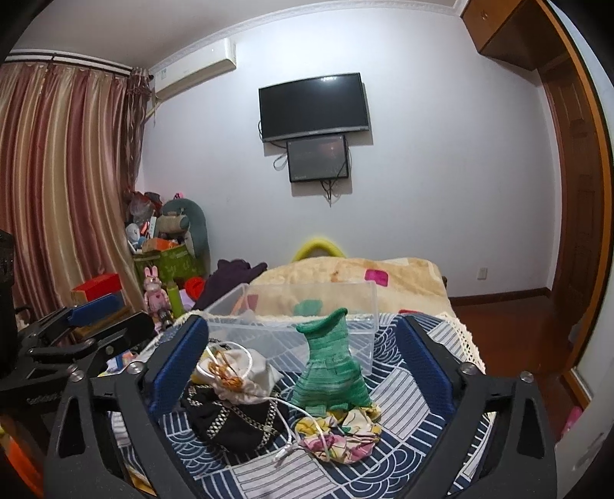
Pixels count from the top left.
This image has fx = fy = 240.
direct distance the point at x=184, y=373–the point at x=380, y=345 (m): 0.300
the point at x=184, y=373 distance from lens (m): 0.078
the point at x=212, y=278 or the point at x=362, y=58 in front: point at x=212, y=278
range the point at x=362, y=58 to the point at x=284, y=202 (m): 1.247
more remote of the point at x=380, y=345 and the point at x=284, y=202: point at x=284, y=202
the point at x=466, y=318 to the point at x=212, y=278 dist (m): 1.670
the point at x=312, y=333 range from camera (m): 0.237
